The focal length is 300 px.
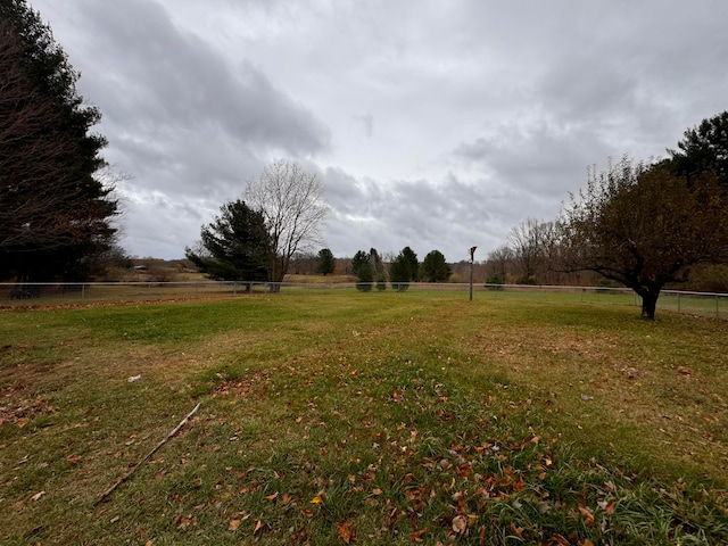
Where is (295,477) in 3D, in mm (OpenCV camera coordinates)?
(-667, 1979, 2883)

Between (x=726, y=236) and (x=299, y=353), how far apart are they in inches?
480

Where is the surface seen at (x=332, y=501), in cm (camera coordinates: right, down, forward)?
(-27, 199, 260)

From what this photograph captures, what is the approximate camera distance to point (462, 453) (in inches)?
125

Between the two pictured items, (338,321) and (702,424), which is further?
(338,321)

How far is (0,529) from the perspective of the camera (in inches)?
91.5

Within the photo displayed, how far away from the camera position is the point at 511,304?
16.2 m

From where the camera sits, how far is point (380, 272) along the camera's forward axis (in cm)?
5197

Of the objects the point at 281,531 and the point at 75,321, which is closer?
the point at 281,531

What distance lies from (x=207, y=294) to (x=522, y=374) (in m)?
19.4

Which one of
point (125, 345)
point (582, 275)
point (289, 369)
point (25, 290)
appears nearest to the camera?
point (289, 369)

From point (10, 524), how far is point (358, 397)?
348 cm

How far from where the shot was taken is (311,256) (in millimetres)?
27922

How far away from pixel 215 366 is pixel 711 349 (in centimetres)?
1064

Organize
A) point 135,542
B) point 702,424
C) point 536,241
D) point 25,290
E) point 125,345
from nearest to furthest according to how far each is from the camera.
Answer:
point 135,542 → point 702,424 → point 125,345 → point 25,290 → point 536,241

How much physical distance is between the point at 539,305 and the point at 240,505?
16399 mm

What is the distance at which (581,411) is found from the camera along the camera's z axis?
400cm

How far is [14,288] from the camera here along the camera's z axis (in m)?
13.5

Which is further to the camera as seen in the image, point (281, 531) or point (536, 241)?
point (536, 241)

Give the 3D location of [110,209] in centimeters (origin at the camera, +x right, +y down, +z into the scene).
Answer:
(-1440, -359, 1692)

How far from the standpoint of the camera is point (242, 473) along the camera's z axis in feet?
9.61

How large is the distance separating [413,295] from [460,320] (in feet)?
42.8

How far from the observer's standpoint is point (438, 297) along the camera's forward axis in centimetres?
2131
